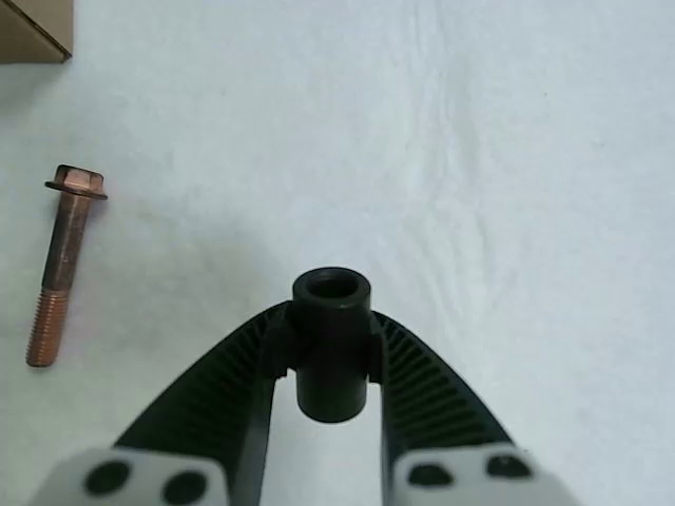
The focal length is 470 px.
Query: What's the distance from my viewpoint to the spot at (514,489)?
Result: 2.8 inches
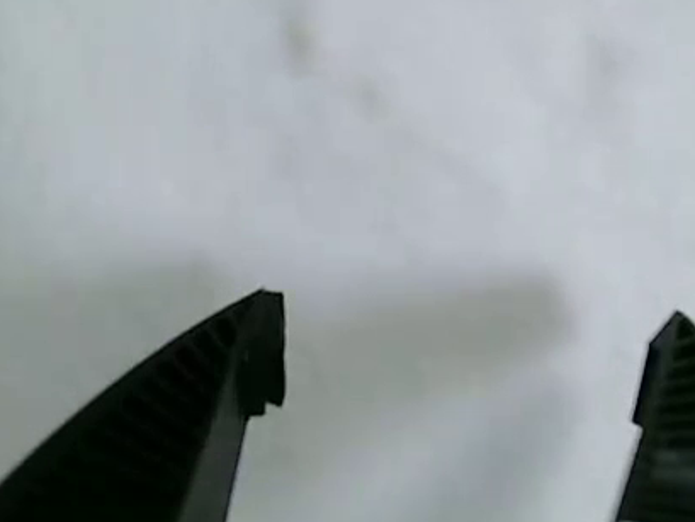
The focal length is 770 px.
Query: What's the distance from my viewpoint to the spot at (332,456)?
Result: 5.5 inches
